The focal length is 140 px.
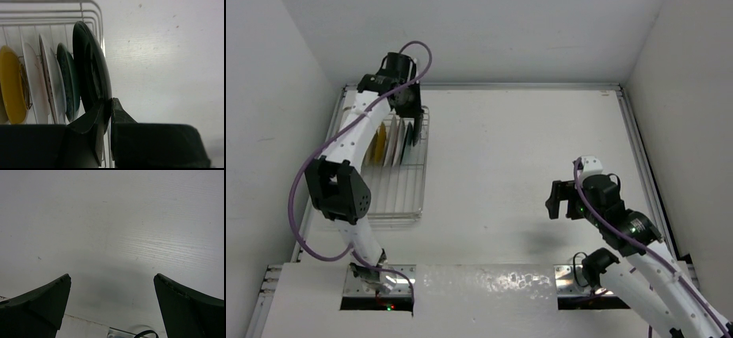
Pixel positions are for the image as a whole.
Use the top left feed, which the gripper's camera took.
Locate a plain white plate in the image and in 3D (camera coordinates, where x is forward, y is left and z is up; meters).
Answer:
(32, 84), at (0.165, 0.096, -0.001)

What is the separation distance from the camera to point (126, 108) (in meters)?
0.375

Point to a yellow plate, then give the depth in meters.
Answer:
(12, 87), 0.194 meters

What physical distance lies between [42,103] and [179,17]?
35.5 centimetres

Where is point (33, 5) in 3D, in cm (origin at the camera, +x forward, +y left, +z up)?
(28.7, 16.3, 16.2)

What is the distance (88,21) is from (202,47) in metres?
0.303

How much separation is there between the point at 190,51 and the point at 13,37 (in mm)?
426

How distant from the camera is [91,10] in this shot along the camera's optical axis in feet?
1.001

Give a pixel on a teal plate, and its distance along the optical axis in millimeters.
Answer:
(66, 80), 210 millimeters

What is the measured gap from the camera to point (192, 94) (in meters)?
0.391

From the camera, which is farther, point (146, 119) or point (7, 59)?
point (146, 119)

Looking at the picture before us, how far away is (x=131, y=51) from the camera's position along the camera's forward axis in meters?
0.339

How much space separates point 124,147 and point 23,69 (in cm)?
25.2

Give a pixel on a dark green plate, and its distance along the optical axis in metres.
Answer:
(91, 69), 0.178 metres

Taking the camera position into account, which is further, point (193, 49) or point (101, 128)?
point (193, 49)

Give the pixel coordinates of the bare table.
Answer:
(168, 63)

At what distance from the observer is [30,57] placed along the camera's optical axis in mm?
178

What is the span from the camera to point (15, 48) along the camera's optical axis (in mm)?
301

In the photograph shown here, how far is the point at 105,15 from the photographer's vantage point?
1.021ft

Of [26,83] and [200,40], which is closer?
[26,83]

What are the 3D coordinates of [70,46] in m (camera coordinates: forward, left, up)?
(0.315, 0.094, 0.084)

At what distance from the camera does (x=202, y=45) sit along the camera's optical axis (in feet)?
1.176
